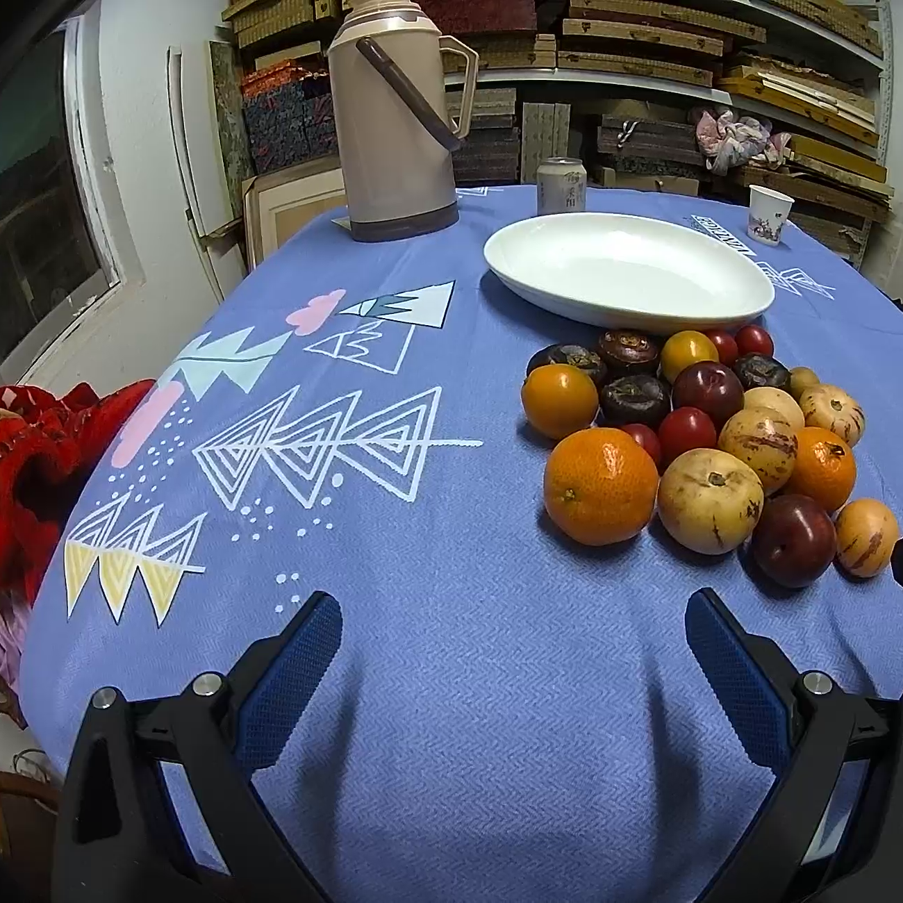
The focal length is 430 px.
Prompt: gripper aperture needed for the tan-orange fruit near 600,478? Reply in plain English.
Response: For the tan-orange fruit near 600,478, the width is 4.5 cm.

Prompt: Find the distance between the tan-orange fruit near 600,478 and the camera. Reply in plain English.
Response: The camera sees the tan-orange fruit near 600,478 at a depth of 15.7 cm.

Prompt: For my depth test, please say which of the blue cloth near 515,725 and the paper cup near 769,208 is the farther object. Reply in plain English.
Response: In this photo, of the blue cloth near 515,725 and the paper cup near 769,208, the more distant one is the paper cup.

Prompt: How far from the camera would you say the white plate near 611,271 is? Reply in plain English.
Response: The image puts the white plate near 611,271 at a depth of 36.3 cm.

